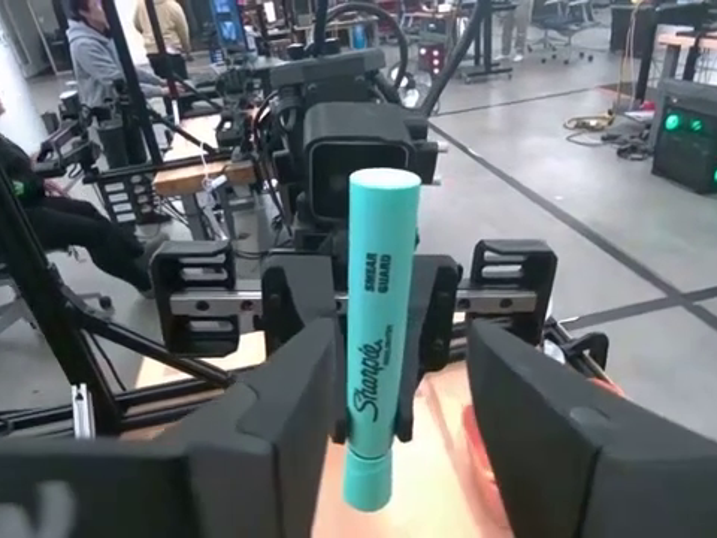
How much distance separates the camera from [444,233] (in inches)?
114.68

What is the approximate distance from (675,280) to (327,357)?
105.16 inches

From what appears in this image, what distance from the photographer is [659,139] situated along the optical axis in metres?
3.223

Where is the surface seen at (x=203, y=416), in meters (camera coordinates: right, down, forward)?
(-0.020, 0.019, 0.062)

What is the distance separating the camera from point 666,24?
3485 mm

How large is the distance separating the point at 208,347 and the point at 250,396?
0.179 m

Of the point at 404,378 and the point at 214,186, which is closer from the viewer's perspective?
the point at 404,378

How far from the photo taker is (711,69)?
3.585 meters

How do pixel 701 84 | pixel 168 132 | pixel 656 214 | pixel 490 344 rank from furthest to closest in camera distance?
1. pixel 701 84
2. pixel 656 214
3. pixel 168 132
4. pixel 490 344

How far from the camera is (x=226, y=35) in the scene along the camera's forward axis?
2.961 meters

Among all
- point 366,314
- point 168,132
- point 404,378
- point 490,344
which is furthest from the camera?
point 168,132

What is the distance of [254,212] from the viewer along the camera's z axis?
10.355 ft

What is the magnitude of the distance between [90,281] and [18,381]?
2.456ft

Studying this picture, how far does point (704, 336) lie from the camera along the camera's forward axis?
6.367ft

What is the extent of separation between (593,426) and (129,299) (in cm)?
276.3

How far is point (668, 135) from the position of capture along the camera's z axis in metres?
3.149

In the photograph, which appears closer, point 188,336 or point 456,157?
point 188,336

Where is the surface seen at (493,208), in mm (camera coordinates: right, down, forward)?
(881, -397, 3156)

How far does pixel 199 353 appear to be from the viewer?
23.6cm

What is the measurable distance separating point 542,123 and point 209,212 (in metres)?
3.770

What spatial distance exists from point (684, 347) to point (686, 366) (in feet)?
0.381

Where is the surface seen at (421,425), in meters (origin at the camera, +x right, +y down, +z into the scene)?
(0.090, 0.224, 0.693)

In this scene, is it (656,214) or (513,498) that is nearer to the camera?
(513,498)
